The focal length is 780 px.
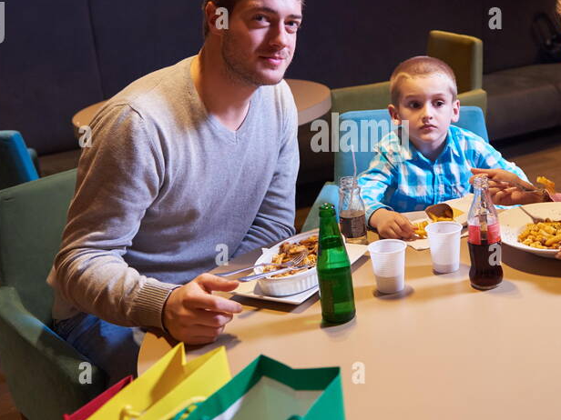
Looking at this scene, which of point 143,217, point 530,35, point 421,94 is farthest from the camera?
point 530,35

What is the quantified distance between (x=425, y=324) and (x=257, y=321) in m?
0.32

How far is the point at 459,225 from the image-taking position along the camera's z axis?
1607 mm

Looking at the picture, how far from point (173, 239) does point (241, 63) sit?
1.43ft

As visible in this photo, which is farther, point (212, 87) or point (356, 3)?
point (356, 3)

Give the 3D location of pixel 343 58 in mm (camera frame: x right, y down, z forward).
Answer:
(433, -1030, 5232)

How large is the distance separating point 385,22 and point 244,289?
161 inches

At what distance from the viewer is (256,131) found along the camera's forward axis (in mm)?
1918

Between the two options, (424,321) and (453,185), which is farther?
(453,185)

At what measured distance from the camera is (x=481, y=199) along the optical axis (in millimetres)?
1553

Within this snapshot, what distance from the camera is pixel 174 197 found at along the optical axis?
5.84 ft

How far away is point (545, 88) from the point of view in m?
5.16

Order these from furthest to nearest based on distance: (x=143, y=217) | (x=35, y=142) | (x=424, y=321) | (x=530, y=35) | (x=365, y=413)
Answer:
(x=530, y=35)
(x=35, y=142)
(x=143, y=217)
(x=424, y=321)
(x=365, y=413)

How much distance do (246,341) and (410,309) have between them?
31 centimetres

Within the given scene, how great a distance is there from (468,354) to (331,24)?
4.14m

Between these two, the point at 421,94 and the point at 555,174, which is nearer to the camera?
the point at 421,94

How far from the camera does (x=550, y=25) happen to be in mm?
5834

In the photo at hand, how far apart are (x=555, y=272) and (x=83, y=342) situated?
105cm

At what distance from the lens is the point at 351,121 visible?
2.55m

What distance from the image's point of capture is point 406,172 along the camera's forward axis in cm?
226

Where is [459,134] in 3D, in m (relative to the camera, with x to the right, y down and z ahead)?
(0.54, -0.23, 2.32)

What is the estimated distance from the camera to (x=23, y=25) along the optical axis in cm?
445

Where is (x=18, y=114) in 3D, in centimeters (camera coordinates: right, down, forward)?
(-146, -54, 452)
